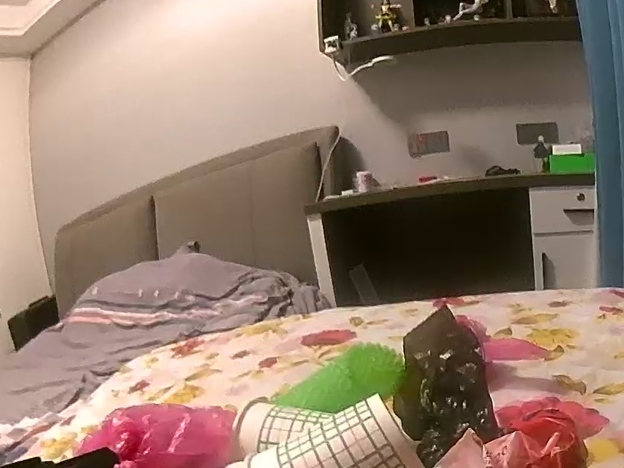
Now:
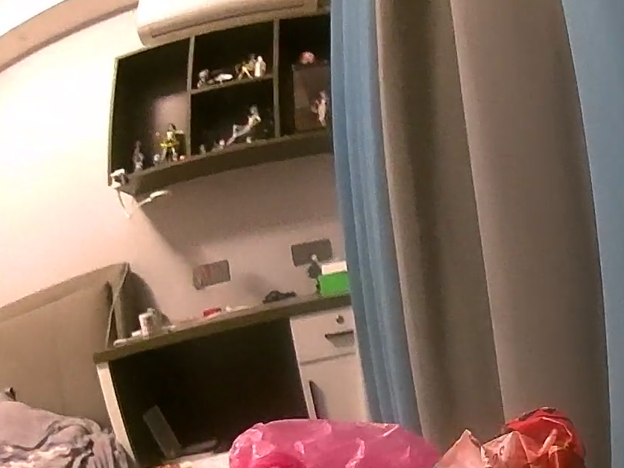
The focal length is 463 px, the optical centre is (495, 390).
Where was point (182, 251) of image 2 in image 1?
[397, 119]
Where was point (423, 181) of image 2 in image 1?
out of view
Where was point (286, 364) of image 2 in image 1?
[517, 234]
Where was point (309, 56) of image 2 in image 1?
out of view
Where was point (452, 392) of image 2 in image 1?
out of view
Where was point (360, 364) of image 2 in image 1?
[596, 244]
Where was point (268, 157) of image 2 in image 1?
[496, 37]
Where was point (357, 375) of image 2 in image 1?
[592, 253]
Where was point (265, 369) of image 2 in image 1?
[492, 237]
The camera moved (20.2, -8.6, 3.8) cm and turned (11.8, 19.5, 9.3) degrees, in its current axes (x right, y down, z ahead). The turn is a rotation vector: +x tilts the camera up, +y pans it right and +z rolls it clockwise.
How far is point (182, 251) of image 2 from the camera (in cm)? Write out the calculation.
Same point in image 1: (397, 119)
Lens distortion: too large to triangulate
Depth by eye ~ 156.9 cm
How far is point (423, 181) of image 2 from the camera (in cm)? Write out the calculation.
Same point in image 1: out of view, so can't triangulate
Depth by eye ~ 41.4 cm
